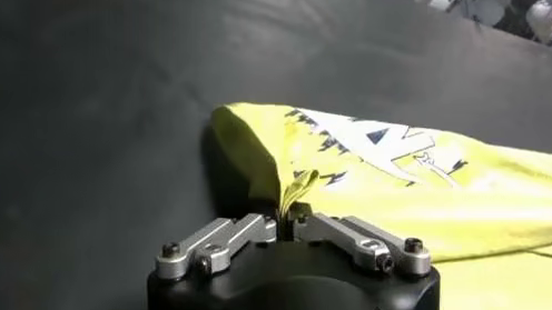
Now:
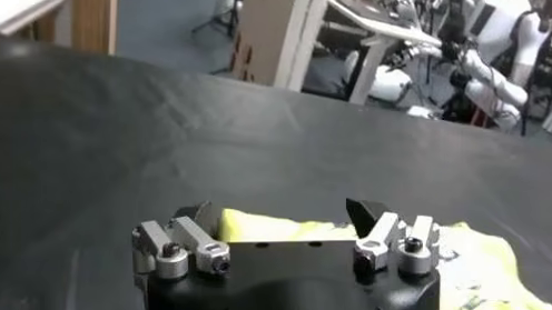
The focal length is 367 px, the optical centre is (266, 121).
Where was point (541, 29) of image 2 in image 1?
out of view
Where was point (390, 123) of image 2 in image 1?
[502, 43]
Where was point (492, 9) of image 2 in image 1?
out of view
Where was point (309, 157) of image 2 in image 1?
[442, 70]
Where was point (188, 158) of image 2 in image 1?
[337, 58]
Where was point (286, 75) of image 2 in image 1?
out of view
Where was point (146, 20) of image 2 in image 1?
out of view
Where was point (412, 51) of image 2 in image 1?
out of view
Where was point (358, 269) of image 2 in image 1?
on the gripper
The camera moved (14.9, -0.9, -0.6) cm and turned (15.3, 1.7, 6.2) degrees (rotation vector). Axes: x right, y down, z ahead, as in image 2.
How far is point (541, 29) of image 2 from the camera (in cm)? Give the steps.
Same point in image 1: out of view, so can't triangulate
Depth by eye ≈ 171.2 cm
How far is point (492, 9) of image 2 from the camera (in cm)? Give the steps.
Same point in image 1: out of view, so can't triangulate
Depth by eye ≈ 189.7 cm
